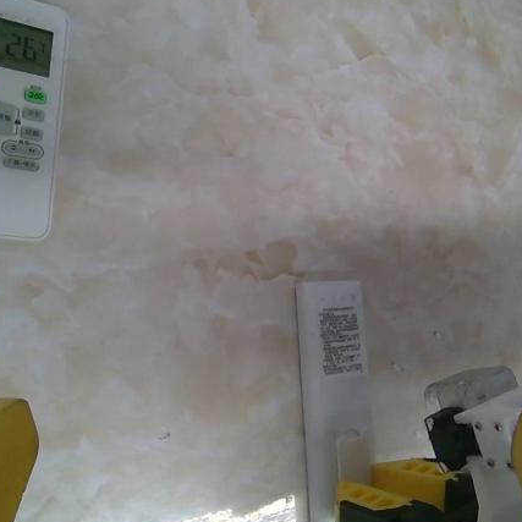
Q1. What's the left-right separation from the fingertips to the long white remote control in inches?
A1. left: 5.4

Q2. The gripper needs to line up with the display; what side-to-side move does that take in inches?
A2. left: 5.6

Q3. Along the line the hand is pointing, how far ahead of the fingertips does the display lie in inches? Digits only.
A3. 7.8

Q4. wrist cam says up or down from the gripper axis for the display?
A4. up

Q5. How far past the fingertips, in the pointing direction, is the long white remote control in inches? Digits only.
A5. 6.9

